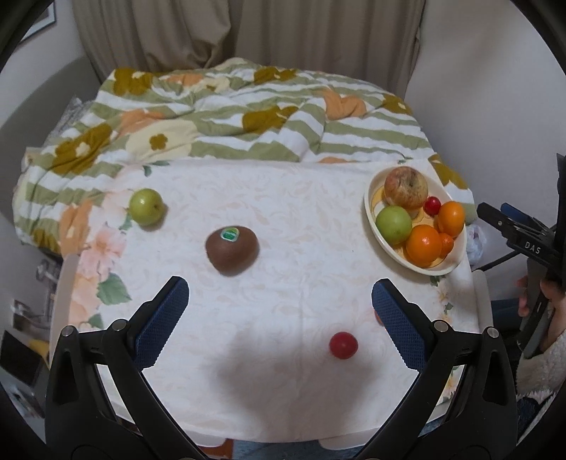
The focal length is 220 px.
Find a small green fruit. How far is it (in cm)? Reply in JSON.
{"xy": [393, 222], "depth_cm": 25.2}
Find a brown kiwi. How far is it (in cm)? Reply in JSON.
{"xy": [232, 248], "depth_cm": 23.8}
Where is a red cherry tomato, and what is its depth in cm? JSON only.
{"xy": [342, 342], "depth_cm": 19.9}
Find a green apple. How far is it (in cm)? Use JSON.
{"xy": [146, 210], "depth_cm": 25.9}
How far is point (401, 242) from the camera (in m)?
0.285
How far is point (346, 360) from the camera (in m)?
0.206
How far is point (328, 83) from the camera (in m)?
0.953
